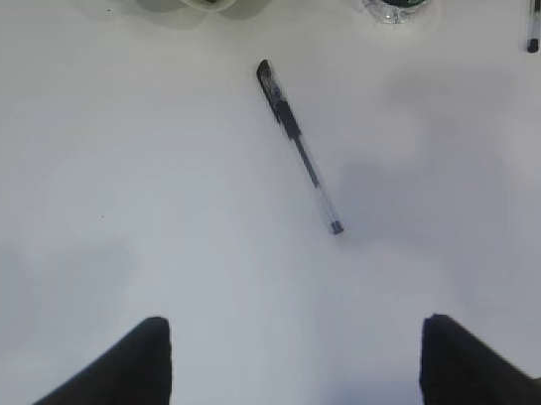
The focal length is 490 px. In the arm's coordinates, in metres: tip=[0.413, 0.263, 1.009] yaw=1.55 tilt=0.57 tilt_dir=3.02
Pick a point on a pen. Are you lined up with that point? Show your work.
Pen: at (280, 106)
Where the gripper would land: (271, 331)
Offset right in the image: about 0.004 m
Offset up in the image: about 0.172 m
Image right, in the arm's axes = (cos(yaw), sin(yaw)) = (cos(1.55), sin(1.55)) = (0.021, 1.000)
Image up, in the arm's axes = (-sin(yaw), cos(yaw)) = (-1.000, 0.021)
Move = offset right * image right + offset up * image up = 0.004 * (0.021, 1.000) + 0.172 * (-1.000, 0.021) = (-0.172, 0.008) m
Goal = tip + move = (0.413, 0.263) + (-0.172, 0.008) = (0.241, 0.271) m
Length of the move = sqrt((-0.172)^2 + 0.008^2) = 0.172 m
Lined up (within 0.02 m)? 0.172 >= 0.02, so no
